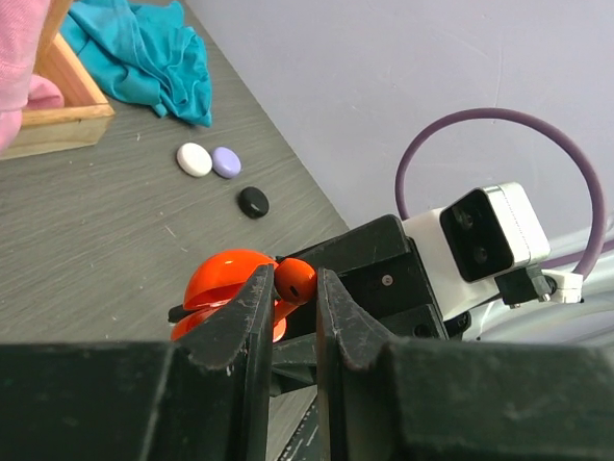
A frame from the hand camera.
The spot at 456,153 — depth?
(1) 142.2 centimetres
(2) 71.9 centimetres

2

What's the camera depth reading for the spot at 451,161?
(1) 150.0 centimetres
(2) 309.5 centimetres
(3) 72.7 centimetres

3

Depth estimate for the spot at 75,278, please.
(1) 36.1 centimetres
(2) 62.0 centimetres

1

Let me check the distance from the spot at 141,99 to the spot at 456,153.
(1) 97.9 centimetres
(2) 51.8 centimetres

2

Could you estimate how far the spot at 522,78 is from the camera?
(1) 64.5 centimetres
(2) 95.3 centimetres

1

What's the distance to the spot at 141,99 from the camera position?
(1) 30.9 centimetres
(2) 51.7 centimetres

2

